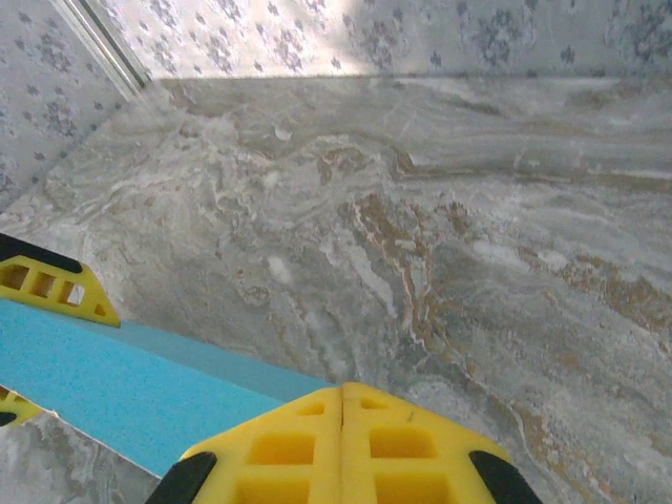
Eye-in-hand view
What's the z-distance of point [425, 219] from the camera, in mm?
300 mm.
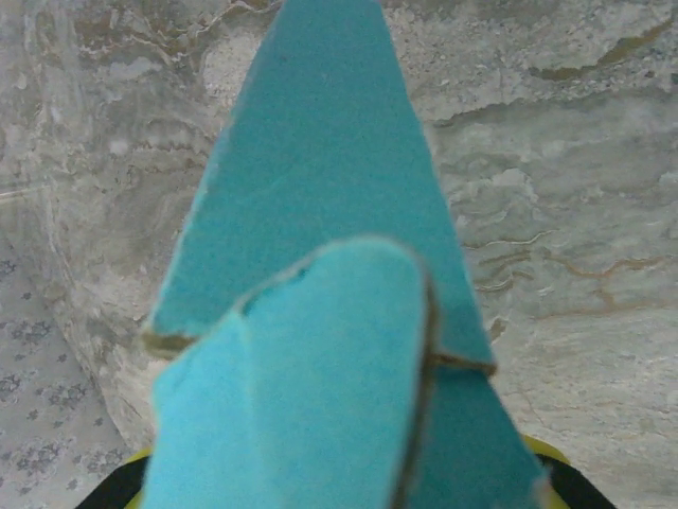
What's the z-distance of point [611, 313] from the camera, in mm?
158 mm.
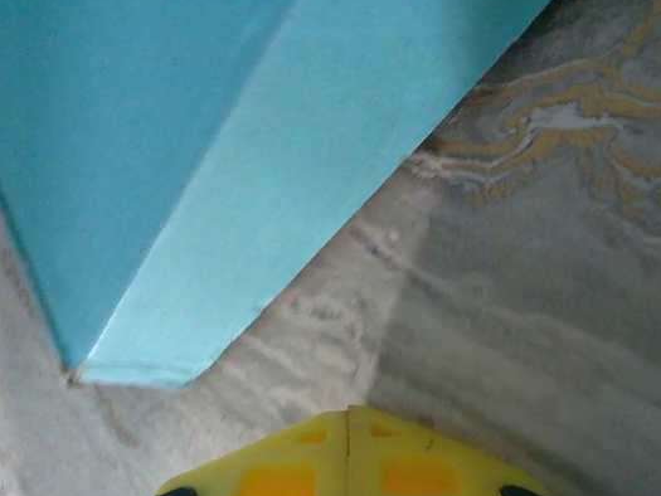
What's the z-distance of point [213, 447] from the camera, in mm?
129 mm.
